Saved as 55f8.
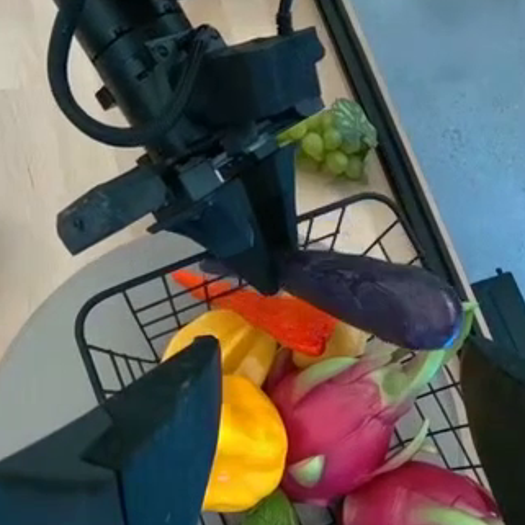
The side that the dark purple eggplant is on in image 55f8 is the right.
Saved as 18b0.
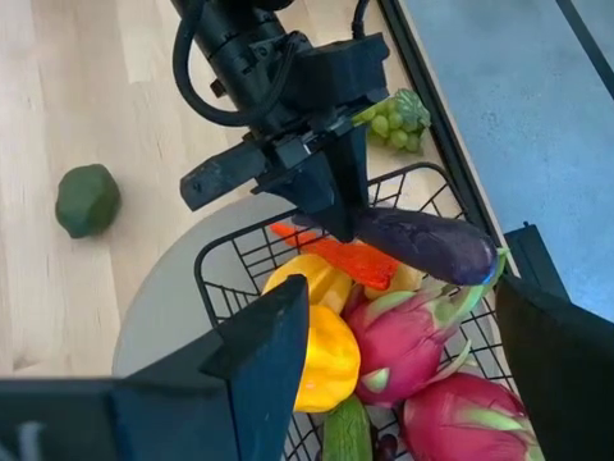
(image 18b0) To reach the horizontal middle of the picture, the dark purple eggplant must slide left.
